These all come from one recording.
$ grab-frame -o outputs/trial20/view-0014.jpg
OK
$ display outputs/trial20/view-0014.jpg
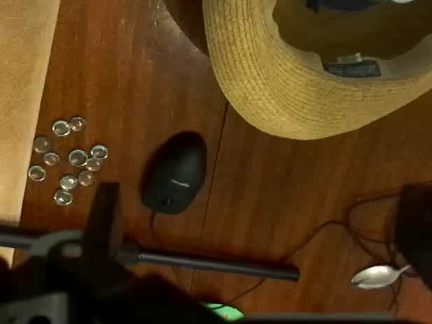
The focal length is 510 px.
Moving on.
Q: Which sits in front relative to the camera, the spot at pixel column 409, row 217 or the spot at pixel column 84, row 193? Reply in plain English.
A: The closer one is the spot at pixel column 409, row 217.
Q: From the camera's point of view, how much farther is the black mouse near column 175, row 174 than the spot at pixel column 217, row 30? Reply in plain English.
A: Approximately 172 millimetres.
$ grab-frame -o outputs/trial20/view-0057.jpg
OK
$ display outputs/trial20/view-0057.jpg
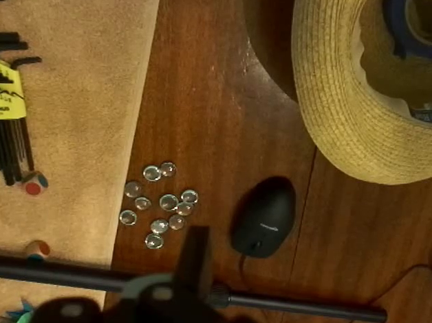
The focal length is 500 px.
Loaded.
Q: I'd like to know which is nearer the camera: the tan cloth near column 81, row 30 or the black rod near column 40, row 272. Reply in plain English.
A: The nearer one is the tan cloth.
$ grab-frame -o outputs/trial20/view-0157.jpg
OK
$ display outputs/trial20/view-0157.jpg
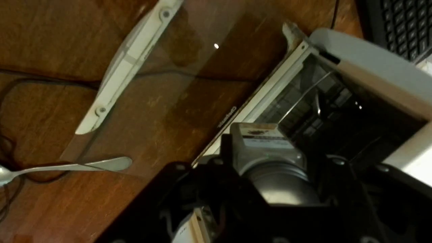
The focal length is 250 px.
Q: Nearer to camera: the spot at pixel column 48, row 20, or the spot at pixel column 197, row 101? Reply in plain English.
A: The spot at pixel column 48, row 20 is closer.
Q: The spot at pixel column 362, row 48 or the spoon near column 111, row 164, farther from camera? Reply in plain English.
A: The spoon near column 111, row 164 is the more distant one.
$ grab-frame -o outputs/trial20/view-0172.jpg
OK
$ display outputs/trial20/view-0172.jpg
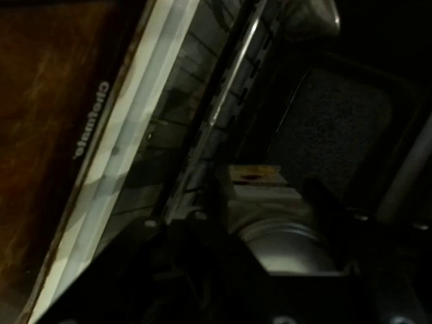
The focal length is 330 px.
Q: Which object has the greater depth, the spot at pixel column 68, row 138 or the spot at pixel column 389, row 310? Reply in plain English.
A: The spot at pixel column 68, row 138 is the farther one.
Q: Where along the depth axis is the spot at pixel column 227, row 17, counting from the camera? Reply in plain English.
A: I'd estimate 238 millimetres.
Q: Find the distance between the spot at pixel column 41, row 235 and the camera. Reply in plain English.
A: Roughly 203 millimetres from the viewpoint.
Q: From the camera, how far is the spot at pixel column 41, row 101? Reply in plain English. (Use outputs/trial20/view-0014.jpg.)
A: Around 526 millimetres.
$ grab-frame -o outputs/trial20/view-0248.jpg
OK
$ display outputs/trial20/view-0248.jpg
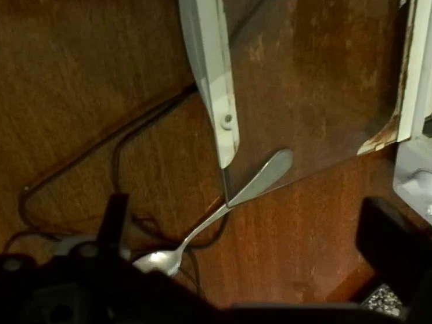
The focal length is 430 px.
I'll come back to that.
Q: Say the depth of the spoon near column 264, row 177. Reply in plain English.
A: I'd estimate 399 millimetres.
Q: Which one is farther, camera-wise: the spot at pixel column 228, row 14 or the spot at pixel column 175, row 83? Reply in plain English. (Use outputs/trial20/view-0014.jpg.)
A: My answer is the spot at pixel column 175, row 83.
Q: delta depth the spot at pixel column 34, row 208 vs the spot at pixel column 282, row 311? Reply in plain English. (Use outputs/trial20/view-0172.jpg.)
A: The spot at pixel column 34, row 208 sits 114 millimetres further back.
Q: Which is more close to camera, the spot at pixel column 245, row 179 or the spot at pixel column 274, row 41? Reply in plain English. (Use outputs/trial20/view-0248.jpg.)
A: The spot at pixel column 274, row 41, I think.
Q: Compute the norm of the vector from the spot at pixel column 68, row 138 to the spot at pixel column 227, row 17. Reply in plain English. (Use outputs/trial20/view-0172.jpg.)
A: Somewhere around 140 millimetres.
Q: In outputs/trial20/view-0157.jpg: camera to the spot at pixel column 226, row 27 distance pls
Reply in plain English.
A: Close to 293 millimetres.
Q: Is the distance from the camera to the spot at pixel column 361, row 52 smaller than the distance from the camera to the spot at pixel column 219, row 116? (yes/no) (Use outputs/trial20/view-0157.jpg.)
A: Yes.
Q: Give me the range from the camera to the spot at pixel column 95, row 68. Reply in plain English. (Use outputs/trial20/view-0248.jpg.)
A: The depth is 283 millimetres.
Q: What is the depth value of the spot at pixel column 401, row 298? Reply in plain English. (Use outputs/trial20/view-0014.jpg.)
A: Roughly 795 millimetres from the viewpoint.
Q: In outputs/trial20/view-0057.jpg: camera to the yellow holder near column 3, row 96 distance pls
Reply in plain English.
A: The yellow holder near column 3, row 96 sits about 518 millimetres away.
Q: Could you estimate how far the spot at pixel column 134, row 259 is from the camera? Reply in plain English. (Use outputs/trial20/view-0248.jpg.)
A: Somewhere near 386 millimetres.
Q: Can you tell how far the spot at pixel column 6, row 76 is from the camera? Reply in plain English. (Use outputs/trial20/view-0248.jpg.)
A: Depth: 262 millimetres.
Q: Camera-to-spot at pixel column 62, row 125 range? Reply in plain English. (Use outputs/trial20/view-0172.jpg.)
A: I'd say 178 millimetres.
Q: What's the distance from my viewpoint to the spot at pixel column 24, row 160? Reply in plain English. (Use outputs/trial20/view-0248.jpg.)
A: Looks like 296 millimetres.
